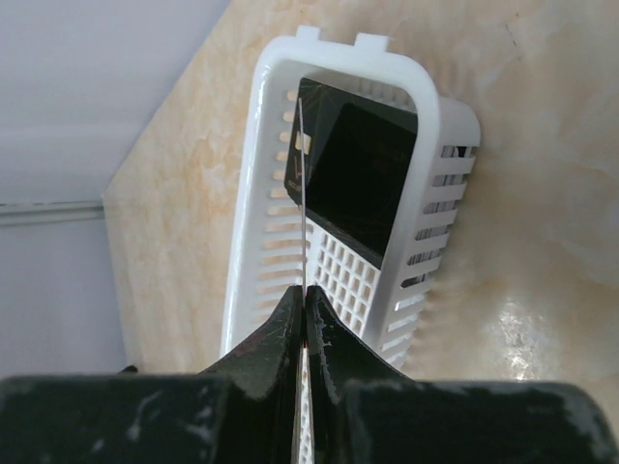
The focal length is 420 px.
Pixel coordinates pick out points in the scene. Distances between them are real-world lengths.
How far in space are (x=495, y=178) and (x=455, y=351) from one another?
6.9 cm

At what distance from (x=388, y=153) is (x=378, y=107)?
0.017 m

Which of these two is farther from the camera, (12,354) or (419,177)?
(12,354)

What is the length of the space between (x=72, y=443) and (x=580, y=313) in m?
0.137

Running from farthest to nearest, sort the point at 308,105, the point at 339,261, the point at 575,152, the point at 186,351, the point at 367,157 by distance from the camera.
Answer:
the point at 186,351, the point at 339,261, the point at 308,105, the point at 367,157, the point at 575,152

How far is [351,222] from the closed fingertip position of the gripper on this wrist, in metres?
0.038

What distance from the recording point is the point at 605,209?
0.116 metres

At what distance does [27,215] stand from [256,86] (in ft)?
2.213

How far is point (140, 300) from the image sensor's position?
578mm

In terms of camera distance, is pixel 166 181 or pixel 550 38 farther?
pixel 166 181

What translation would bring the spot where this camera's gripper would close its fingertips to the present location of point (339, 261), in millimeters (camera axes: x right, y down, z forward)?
(16, -7, 62)

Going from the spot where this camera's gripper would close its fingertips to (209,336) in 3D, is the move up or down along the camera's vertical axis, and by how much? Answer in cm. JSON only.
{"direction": "down", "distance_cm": 7.4}

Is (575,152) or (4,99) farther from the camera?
(4,99)

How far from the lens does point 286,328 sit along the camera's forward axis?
101mm

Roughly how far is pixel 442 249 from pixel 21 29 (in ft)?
1.013

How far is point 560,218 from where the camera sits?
127mm

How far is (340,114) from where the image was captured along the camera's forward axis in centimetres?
16.8

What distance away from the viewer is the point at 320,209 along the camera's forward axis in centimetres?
18.6

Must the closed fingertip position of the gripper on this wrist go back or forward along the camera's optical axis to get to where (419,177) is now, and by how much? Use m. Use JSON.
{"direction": "back", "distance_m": 0.026}

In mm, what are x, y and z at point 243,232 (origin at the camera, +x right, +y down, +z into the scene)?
(-33, 0, 212)

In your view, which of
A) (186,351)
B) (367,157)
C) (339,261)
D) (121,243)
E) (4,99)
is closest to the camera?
(367,157)

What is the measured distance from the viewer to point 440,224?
14.8cm

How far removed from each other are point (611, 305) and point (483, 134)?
67 mm

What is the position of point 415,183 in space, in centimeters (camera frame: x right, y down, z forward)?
(3.2, -1.4, 12.4)

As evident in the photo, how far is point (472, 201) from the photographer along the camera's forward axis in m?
0.151

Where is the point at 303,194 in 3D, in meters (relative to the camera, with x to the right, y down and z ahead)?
(-0.003, -0.016, 0.185)

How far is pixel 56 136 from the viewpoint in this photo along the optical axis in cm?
46.9
